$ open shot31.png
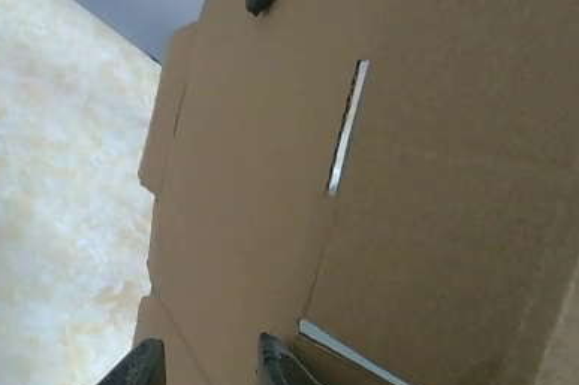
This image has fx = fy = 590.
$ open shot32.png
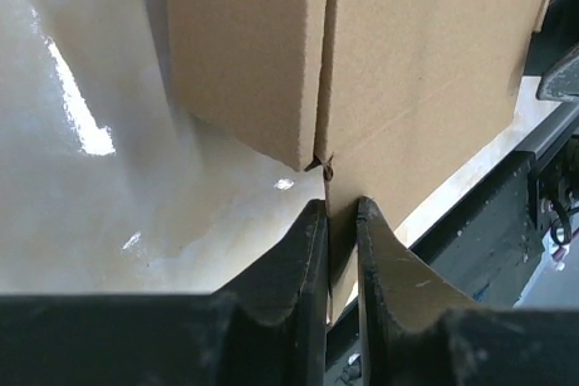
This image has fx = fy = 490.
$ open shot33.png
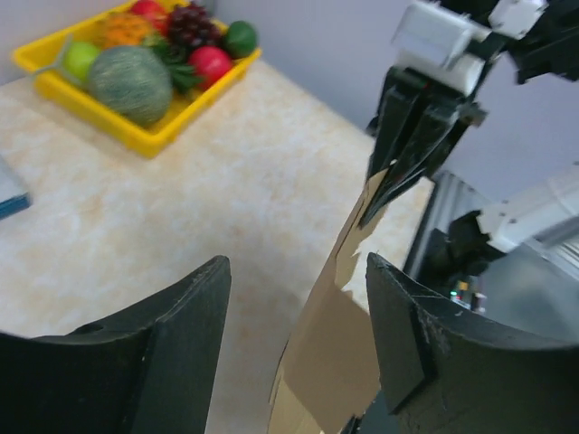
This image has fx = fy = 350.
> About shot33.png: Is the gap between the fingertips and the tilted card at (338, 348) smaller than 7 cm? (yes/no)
no
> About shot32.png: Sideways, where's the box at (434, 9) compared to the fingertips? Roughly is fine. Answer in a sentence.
Measured left/right from the fingertips, the box at (434, 9) sits 3 cm right.
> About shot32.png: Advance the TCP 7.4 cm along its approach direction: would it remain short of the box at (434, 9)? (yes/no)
no
